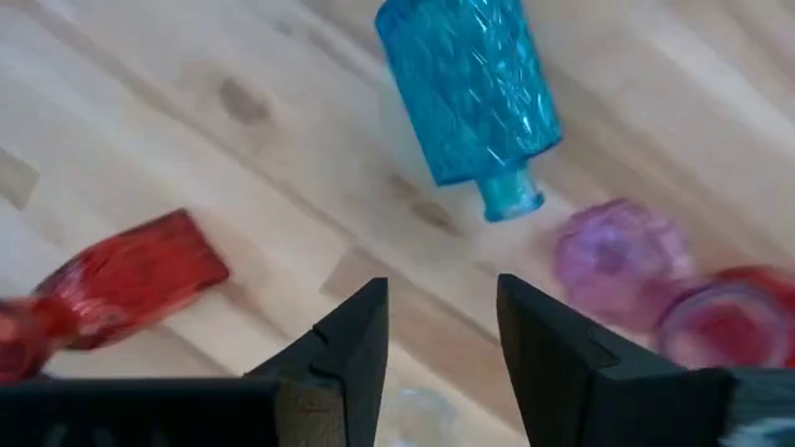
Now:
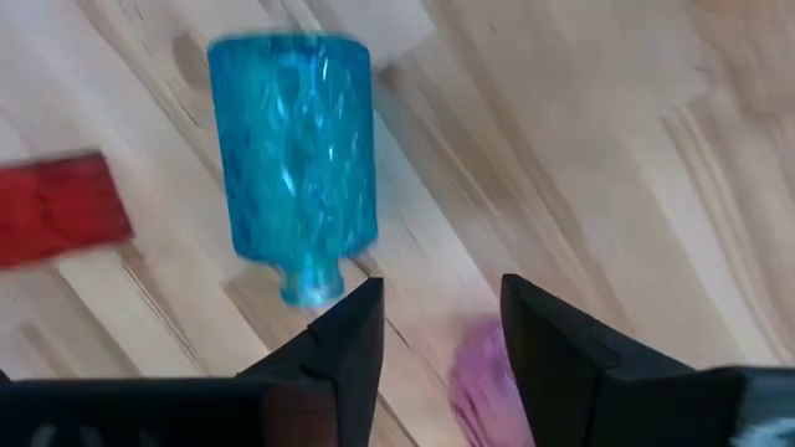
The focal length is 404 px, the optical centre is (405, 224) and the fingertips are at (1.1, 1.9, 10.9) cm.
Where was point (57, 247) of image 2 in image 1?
[165, 302]
